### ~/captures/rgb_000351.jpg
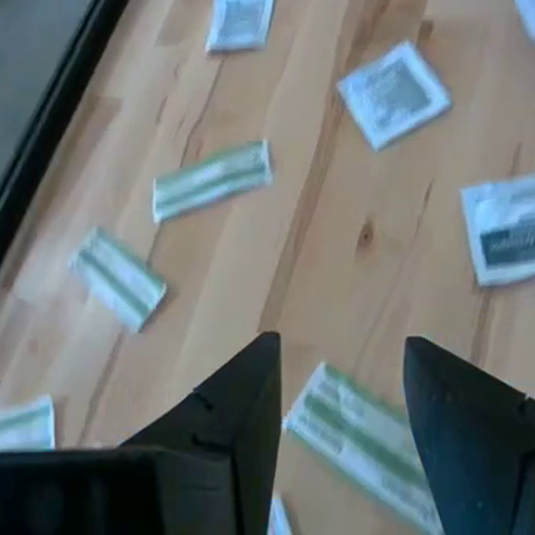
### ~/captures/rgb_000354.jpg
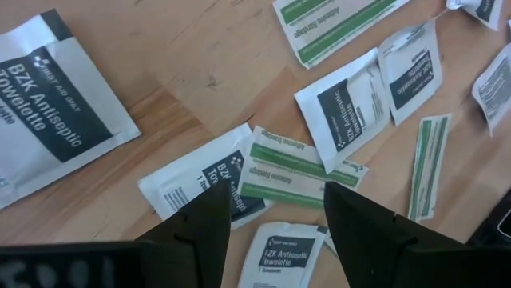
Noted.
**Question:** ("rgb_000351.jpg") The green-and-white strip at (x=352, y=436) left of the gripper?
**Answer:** no

